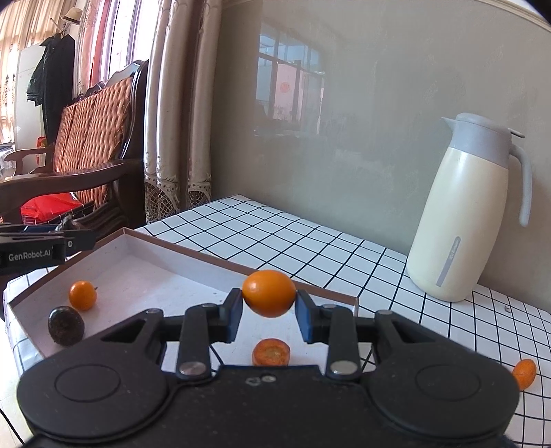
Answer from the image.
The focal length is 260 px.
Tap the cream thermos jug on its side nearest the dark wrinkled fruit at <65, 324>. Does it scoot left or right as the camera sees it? right
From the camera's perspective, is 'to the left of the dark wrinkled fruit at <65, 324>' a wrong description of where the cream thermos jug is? yes
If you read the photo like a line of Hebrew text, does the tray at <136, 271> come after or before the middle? after
